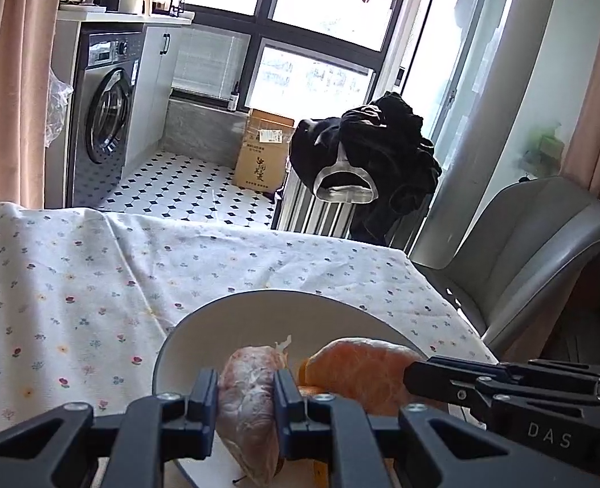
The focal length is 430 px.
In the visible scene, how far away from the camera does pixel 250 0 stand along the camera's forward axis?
96.78 inches

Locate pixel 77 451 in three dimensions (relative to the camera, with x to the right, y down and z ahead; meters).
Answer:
(-0.044, 0.042, 0.069)

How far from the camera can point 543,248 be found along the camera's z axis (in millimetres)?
976

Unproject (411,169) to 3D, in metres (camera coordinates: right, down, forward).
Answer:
(0.324, -0.218, 1.189)

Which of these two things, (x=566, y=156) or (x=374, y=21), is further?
(x=374, y=21)

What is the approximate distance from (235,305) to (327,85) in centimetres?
268.4

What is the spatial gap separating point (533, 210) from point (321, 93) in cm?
196.2

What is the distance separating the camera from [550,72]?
41.97 inches

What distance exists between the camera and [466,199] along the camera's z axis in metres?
1.280

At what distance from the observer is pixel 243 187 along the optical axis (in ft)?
8.332

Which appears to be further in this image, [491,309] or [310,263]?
[491,309]

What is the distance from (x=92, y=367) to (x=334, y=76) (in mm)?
2759

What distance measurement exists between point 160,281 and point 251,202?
205.8 cm

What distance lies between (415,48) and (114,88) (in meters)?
1.510

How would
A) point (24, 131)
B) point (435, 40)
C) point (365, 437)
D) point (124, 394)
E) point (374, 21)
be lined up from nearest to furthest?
point (365, 437), point (124, 394), point (24, 131), point (435, 40), point (374, 21)

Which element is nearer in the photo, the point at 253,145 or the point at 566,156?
the point at 566,156

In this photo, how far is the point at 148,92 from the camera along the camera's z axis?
7.146ft

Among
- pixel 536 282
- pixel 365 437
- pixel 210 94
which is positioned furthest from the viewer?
pixel 210 94

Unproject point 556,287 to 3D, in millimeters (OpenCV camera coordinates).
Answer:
(593, 86, 840)

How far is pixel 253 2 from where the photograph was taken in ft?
8.078

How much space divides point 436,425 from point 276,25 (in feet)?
9.259

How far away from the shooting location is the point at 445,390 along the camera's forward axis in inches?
7.72

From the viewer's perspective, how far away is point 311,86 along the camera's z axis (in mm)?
2740
